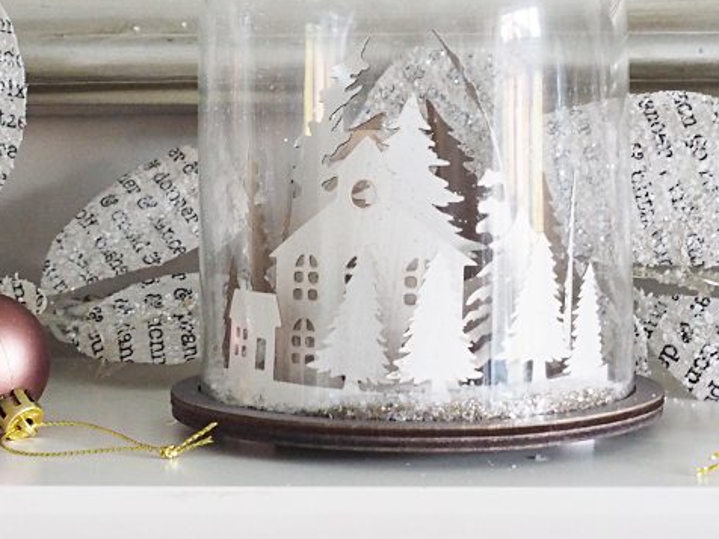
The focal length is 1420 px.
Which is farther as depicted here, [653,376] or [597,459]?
[653,376]

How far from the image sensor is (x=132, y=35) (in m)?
0.67

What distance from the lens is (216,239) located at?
1.81 ft

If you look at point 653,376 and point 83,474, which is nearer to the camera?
point 83,474

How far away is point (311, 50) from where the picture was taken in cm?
55

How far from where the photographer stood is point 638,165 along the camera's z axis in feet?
2.00

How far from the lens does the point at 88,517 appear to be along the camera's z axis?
1.40 feet

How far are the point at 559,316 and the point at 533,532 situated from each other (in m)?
0.09

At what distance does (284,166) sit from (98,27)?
180 mm

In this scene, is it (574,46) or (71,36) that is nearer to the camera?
(574,46)

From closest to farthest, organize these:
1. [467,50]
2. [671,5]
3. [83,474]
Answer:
[83,474] < [467,50] < [671,5]

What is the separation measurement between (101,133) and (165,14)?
0.07 metres

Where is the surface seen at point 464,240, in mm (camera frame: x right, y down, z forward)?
(36, -10, 480)

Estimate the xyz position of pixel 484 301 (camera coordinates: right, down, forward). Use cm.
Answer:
(4, 1, 48)

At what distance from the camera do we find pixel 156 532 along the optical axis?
1.39 ft

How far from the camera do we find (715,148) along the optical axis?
0.61 m

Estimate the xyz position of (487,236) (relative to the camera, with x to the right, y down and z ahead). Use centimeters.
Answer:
(4, -1, 48)

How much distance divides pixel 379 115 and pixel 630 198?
14cm

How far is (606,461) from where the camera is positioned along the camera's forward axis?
0.47 meters

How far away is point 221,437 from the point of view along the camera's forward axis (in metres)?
0.49

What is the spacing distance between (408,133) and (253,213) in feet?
0.26

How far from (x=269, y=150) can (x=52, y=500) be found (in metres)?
0.17

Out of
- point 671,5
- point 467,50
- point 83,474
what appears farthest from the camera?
point 671,5
